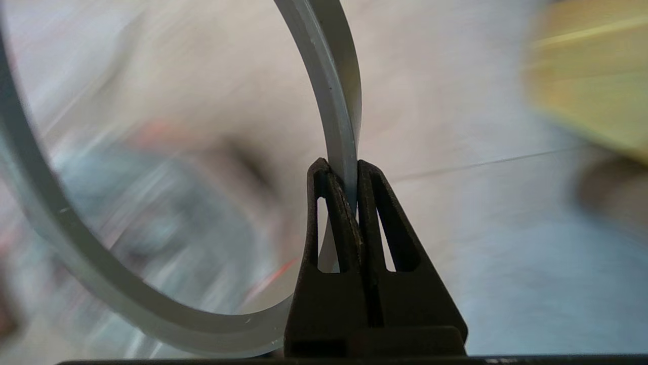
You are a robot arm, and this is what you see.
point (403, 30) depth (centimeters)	51.8
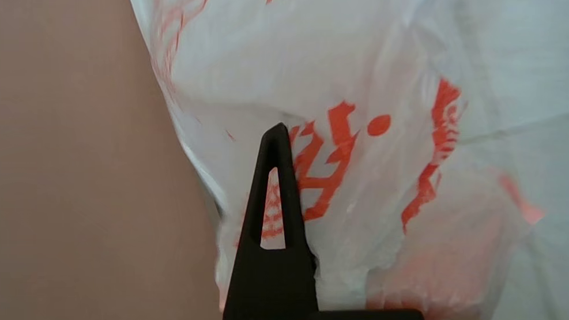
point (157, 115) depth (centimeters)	39.0
